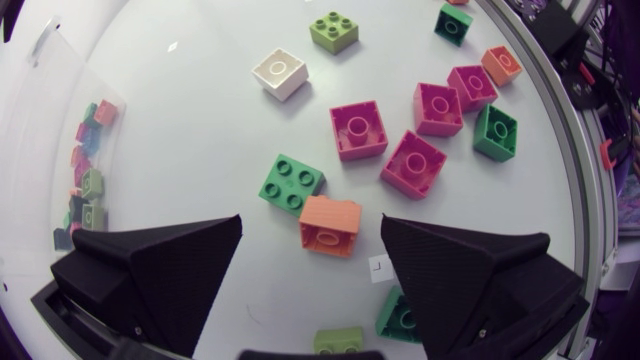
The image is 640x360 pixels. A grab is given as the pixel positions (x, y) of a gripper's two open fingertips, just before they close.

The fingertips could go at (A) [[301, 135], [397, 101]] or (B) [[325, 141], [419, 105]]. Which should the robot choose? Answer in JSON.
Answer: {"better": "A", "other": "blocked"}

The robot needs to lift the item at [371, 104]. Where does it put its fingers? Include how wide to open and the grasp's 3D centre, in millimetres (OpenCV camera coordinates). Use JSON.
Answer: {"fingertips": [[326, 141], [387, 130]], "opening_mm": 45, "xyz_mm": [33, -19, 155]}

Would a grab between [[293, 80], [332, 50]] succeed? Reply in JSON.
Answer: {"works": false, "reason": "finger_hits_object"}

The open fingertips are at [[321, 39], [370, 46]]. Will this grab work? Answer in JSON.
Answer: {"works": false, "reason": "finger_hits_object"}

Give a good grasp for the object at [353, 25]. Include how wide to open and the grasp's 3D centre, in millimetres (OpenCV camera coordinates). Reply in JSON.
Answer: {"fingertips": [[302, 26], [359, 57]], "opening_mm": 71, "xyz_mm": [16, -112, 185]}

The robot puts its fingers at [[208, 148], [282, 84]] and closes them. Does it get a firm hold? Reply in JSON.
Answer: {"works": false, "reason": "finger_hits_object"}

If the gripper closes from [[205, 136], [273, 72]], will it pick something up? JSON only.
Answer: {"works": false, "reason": "finger_hits_object"}

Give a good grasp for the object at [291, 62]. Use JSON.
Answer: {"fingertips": [[246, 111], [319, 53]]}

